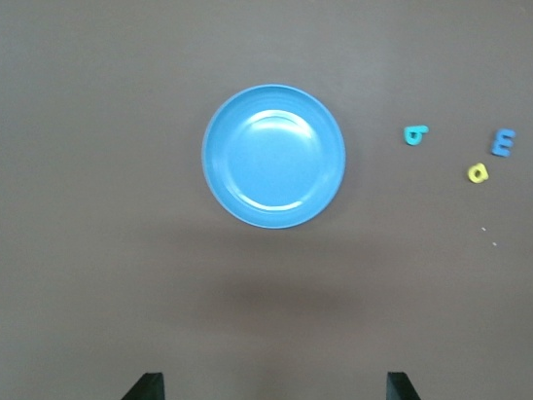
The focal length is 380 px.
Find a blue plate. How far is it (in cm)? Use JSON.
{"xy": [272, 145], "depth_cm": 53.8}
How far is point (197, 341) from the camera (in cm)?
62.0
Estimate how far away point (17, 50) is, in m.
0.511
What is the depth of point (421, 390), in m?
0.647
